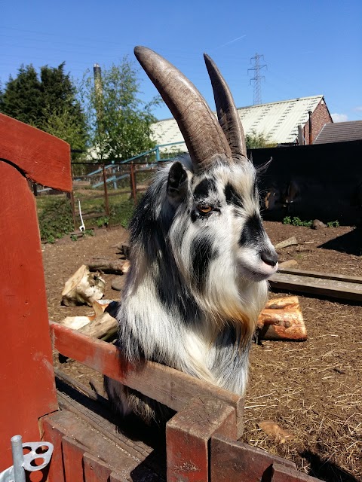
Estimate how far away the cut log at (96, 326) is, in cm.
363.3
